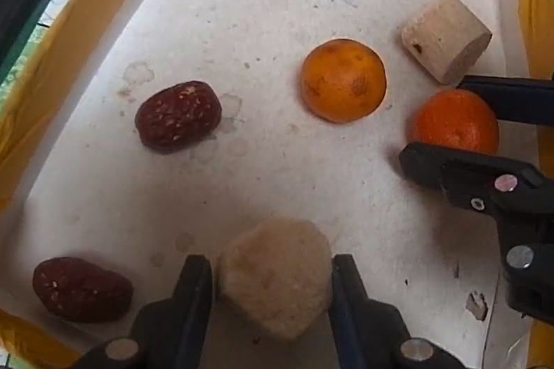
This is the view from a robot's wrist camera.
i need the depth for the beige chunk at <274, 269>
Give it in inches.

4.2

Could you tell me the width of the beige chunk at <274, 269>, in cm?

2.9

